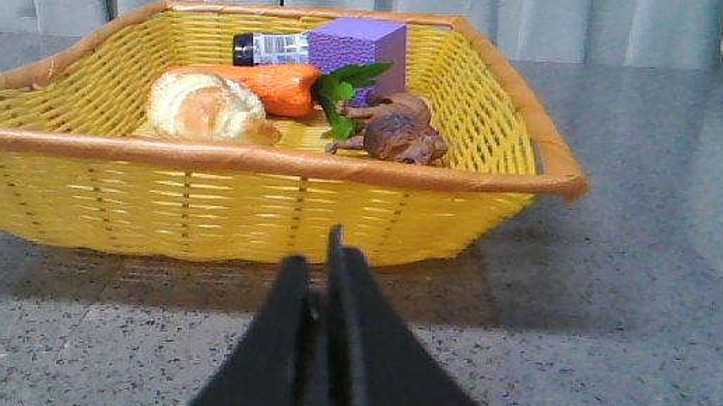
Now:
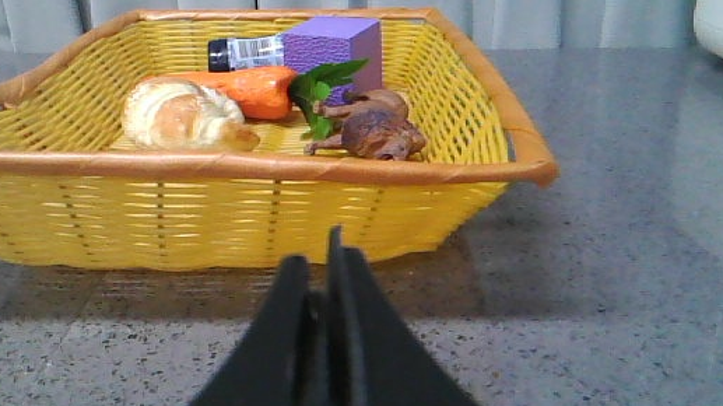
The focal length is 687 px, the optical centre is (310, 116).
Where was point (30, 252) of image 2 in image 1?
[53, 233]
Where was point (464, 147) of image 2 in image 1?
[489, 156]
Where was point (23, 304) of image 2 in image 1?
[42, 284]
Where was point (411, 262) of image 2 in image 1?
[429, 268]
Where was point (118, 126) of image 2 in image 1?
[141, 114]
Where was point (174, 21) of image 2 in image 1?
[200, 13]
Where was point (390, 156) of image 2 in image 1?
[412, 160]
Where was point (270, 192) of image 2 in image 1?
[295, 189]
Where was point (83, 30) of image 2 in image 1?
[109, 16]
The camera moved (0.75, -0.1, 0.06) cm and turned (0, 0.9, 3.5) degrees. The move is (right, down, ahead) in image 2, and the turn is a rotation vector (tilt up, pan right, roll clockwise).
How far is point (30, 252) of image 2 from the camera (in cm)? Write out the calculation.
Same point in image 1: (53, 233)
Lens distortion: small
With the camera's turn undone = (53, 233) rotated by (0, -0.9, -3.5) degrees = (48, 250)
Disparity in x = 48 - 30 = 18 px
Pixels from centre = 48 - 310 = -262 px
Depth = (focal length · move right - pixels from centre · move ahead) / disparity = (687 · 0.75 - (-262) · 0.06) / 18 = (515.25 - (-15.72)) / 18 = 530.97 / 18 = 29.5 cm
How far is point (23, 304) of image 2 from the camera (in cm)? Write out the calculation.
Same point in image 1: (42, 284)
Lens distortion: small
With the camera's turn undone = (42, 284) rotated by (0, -0.9, -3.5) degrees = (40, 302)
Disparity in x = 40 - 23 = 17 px
Pixels from centre = 40 - 310 = -270 px
Depth = (focal length · move right - pixels from centre · move ahead) / disparity = (687 · 0.75 - (-270) · 0.06) / 17 = (515.25 - (-16.2)) / 17 = 531.45 / 17 = 31.3 cm
